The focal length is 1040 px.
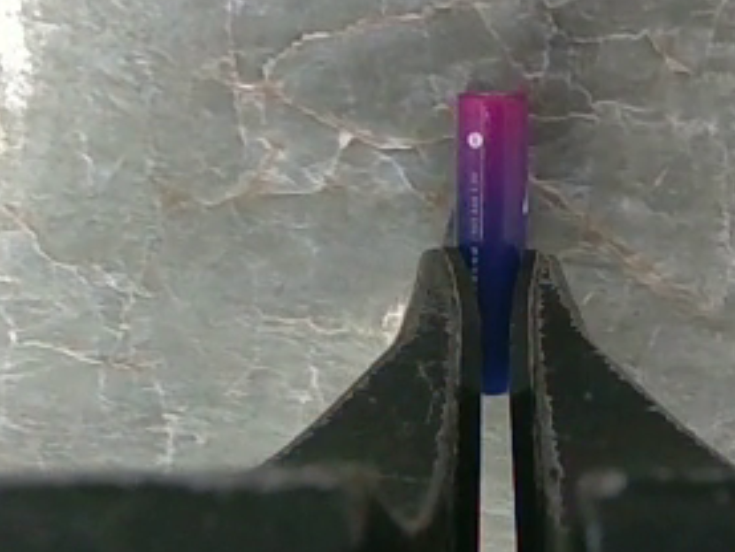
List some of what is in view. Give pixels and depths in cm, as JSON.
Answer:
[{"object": "purple battery", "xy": [492, 176], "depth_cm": 14.1}]

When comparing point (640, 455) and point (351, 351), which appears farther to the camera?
point (351, 351)

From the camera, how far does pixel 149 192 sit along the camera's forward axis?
0.156m

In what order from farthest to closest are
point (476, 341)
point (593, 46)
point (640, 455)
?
point (593, 46), point (476, 341), point (640, 455)

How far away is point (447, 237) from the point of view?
0.518ft

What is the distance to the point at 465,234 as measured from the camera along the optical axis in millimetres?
146

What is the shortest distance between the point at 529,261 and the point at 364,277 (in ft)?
0.106

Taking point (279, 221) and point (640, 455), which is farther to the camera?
point (279, 221)

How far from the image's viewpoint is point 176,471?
177 mm

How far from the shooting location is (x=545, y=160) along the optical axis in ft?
0.500

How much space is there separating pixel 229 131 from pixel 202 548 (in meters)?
0.121

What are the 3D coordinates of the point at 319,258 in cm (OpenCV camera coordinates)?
(-0.7, -0.3, 16.0)

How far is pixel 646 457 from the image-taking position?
0.080 meters

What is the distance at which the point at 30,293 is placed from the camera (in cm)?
16.3

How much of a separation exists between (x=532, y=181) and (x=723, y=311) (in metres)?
0.039

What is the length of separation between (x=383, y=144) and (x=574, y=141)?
0.028m

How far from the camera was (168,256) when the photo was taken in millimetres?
160

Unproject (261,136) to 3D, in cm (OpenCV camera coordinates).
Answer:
(-1.5, -2.0, 15.2)
